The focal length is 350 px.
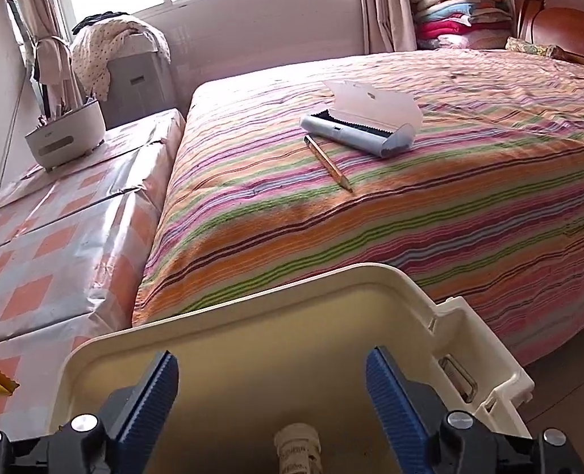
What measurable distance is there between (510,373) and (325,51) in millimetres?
2860

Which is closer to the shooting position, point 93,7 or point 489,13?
point 489,13

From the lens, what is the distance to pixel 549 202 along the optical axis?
328 millimetres

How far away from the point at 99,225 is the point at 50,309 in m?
0.142

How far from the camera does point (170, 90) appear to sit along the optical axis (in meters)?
2.088

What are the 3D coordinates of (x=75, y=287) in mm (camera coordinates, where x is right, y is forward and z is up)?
(-186, 257, -41)

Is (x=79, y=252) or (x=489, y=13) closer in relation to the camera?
(x=79, y=252)

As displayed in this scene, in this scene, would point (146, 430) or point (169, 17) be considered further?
point (169, 17)

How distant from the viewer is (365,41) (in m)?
2.463

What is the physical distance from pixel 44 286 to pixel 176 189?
0.202 m

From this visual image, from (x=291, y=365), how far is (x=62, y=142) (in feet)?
2.631

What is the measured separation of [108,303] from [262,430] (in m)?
0.152

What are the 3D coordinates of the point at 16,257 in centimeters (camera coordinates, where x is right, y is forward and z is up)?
(-35.1, 34.4, -1.9)

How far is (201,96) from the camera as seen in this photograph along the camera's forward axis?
3.626 feet

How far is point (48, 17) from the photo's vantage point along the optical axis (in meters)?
1.182

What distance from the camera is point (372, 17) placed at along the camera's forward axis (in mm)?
2315

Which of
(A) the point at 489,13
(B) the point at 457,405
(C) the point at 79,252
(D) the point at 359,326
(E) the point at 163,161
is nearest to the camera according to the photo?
(B) the point at 457,405

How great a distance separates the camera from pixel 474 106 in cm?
48.6

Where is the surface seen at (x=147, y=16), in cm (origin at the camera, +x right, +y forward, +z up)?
(-104.4, 209.0, 169.6)

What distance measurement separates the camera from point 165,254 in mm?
311

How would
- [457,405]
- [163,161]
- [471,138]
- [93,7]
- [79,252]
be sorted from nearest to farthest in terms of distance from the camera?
[457,405] → [79,252] → [471,138] → [163,161] → [93,7]

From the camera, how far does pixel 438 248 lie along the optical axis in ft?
1.013

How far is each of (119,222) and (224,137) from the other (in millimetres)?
232
